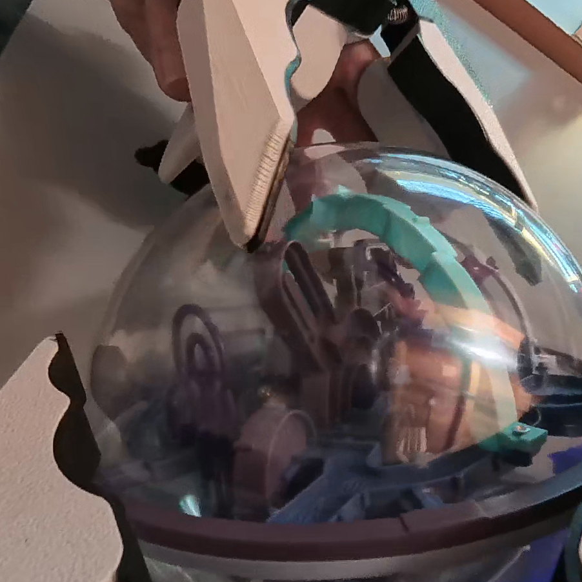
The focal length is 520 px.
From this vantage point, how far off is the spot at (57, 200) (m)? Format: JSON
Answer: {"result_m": 0.252}
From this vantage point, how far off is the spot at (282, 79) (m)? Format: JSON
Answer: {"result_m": 0.124}
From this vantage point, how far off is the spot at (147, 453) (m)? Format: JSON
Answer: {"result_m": 0.118}
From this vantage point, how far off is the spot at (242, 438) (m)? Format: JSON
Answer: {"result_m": 0.110}
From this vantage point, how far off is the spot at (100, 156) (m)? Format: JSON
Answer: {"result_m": 0.273}
